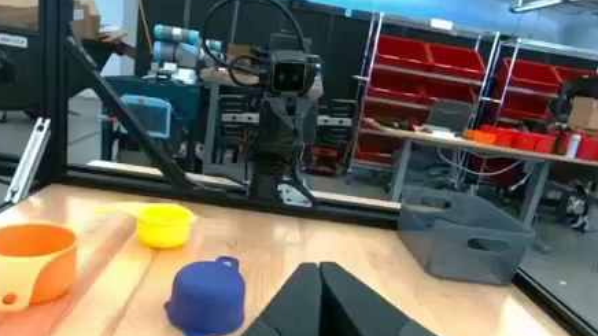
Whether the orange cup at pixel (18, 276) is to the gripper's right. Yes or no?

No

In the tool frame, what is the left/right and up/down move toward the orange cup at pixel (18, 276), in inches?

Left 8.8 in, down 5.1 in

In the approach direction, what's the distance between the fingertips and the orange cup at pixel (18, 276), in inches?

Around 9.0 in

